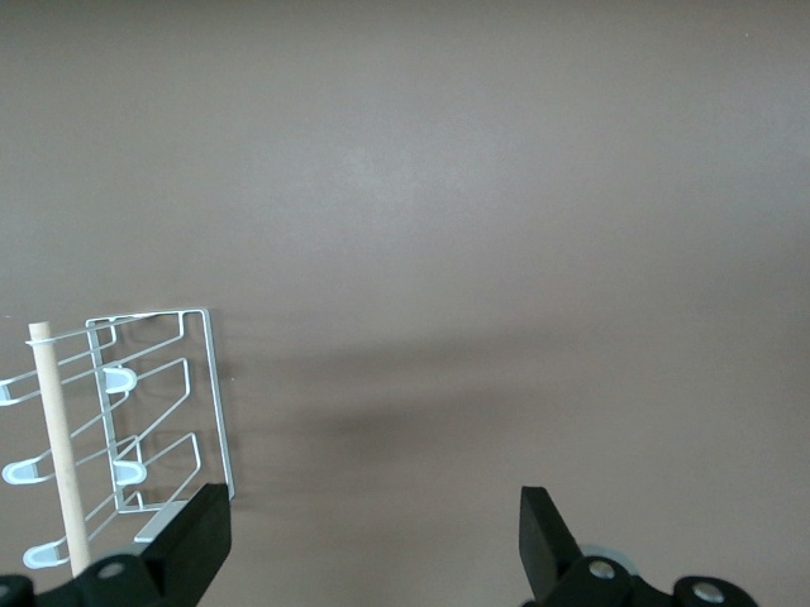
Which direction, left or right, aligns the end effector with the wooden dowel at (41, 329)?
Left.
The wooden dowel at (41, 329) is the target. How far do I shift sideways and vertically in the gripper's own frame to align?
Left: 27.4 centimetres, then up: 2.8 centimetres.
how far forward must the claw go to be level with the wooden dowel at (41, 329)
21.3 centimetres.
